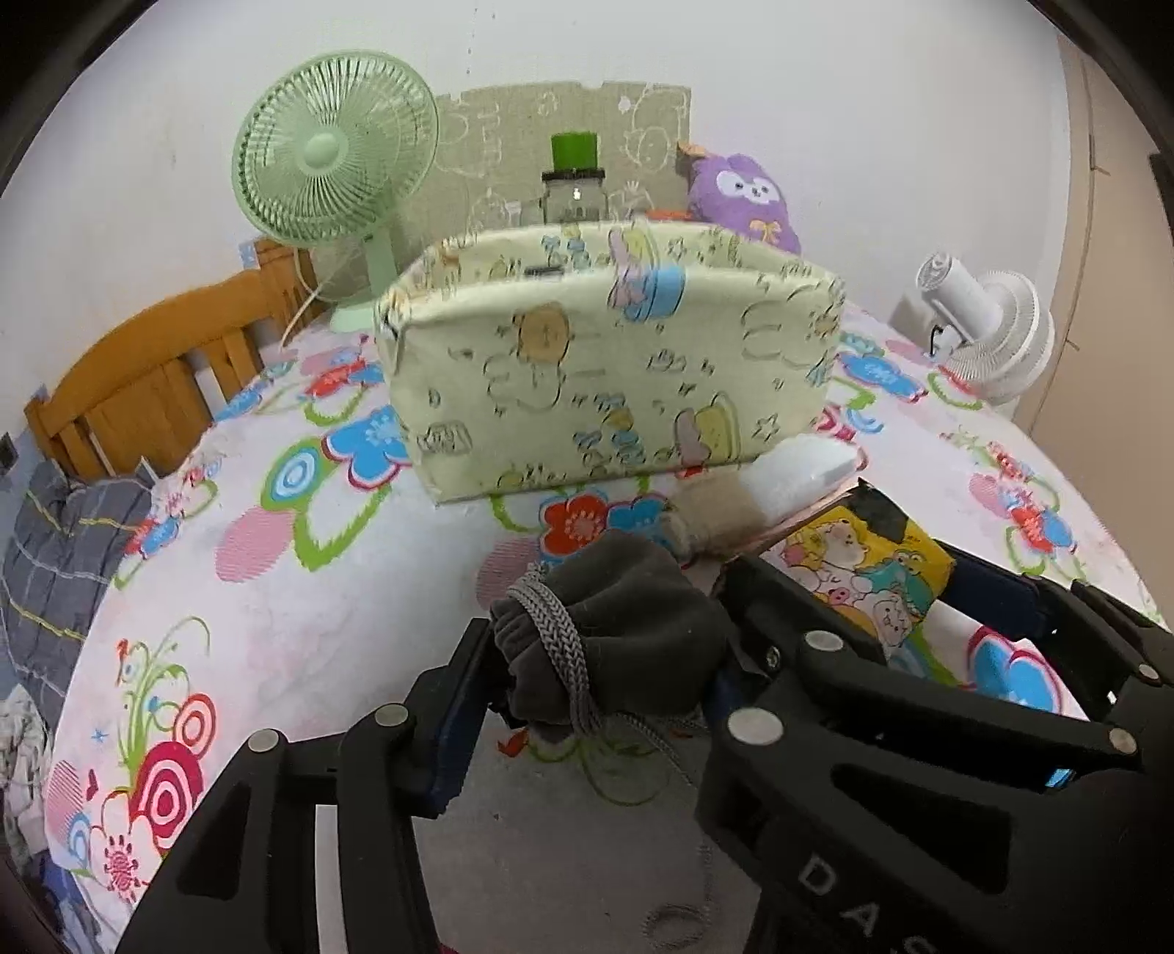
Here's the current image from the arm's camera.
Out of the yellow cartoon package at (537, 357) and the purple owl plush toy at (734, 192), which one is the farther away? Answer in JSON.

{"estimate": "purple owl plush toy"}

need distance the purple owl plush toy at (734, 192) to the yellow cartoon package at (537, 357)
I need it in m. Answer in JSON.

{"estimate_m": 0.490}

